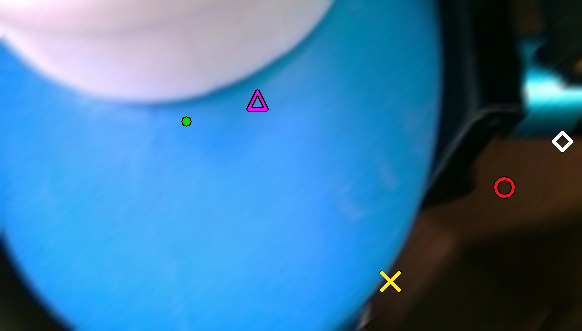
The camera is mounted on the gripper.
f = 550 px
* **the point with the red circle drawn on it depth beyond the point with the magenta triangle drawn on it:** 9 cm
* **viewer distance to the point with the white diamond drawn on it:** 12 cm
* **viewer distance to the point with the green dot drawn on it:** 6 cm
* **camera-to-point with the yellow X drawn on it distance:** 21 cm
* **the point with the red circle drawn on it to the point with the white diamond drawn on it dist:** 4 cm
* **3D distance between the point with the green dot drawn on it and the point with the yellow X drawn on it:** 17 cm
